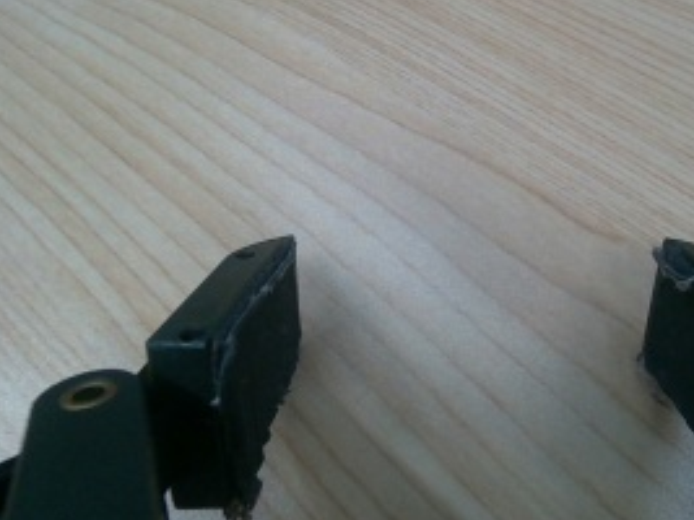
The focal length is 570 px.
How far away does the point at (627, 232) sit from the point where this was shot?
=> Depth: 111 mm.
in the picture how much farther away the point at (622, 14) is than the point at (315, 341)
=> I'd say 33 mm.
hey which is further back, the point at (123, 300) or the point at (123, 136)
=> The point at (123, 136) is the farther one.
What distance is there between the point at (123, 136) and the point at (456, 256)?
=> ~81 mm
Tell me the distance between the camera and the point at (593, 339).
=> 101 mm, roughly.
